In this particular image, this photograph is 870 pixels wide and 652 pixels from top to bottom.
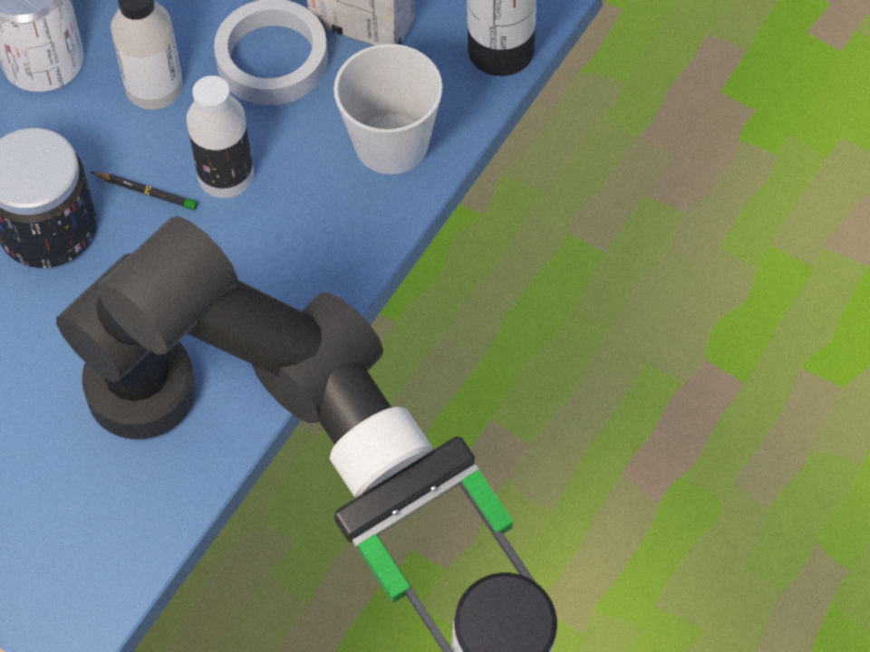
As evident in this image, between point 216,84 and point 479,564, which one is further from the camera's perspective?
point 479,564

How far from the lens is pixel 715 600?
2.58 m

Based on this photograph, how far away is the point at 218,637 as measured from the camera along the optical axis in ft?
8.43

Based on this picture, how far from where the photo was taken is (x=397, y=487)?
5.727 ft

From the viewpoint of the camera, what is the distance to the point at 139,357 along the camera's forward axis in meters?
1.81

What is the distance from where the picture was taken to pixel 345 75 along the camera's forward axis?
6.544 feet

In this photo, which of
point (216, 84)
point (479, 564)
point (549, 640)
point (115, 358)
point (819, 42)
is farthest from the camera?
point (819, 42)

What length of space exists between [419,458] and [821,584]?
95.5 centimetres

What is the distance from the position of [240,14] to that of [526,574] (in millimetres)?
635

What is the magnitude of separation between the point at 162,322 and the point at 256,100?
46.3 centimetres

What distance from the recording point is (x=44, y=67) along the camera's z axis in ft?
6.73

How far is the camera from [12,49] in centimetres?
203.0

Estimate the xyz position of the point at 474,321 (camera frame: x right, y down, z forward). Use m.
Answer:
(0.046, -0.006, 2.760)

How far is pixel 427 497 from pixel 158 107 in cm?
51.4

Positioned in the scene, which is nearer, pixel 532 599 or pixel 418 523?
pixel 532 599

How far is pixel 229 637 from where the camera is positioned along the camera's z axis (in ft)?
8.43

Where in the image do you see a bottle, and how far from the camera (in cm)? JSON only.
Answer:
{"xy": [219, 139], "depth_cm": 195.0}

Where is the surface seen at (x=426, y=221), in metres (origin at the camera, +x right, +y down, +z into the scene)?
(-0.007, -0.090, 2.010)
